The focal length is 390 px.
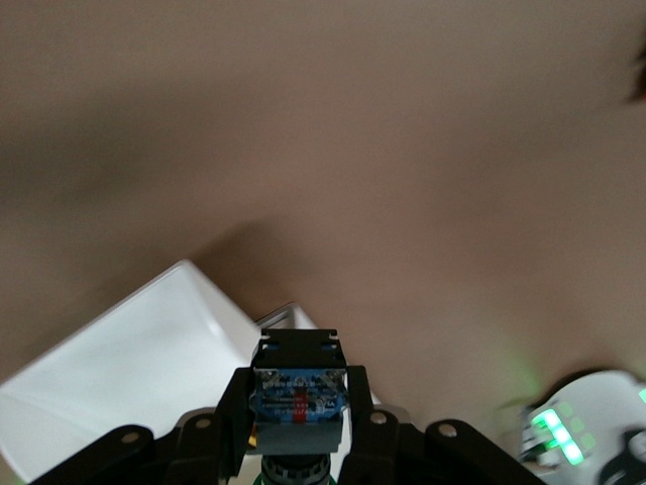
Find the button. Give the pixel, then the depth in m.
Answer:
[561,437], 0.571 m

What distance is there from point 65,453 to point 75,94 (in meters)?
0.366

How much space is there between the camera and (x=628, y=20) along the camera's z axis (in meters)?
0.347

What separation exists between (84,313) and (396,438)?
1.505ft

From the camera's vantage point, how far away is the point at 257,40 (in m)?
0.329

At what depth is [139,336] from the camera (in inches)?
14.69

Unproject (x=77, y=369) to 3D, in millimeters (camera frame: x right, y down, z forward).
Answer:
(-246, 124, 383)

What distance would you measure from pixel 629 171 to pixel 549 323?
0.728 ft

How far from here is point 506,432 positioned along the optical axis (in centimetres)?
65.8

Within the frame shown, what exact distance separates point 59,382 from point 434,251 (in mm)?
422

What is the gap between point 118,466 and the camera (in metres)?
0.097

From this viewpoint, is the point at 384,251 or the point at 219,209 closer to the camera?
the point at 219,209

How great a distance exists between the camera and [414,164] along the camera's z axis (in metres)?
0.398

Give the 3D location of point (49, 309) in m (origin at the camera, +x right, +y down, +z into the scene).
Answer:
(-0.317, 0.075, 0.445)

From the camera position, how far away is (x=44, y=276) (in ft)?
1.388

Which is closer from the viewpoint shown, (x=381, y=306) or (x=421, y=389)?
(x=381, y=306)

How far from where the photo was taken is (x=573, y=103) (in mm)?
380

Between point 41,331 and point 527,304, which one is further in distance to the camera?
point 527,304
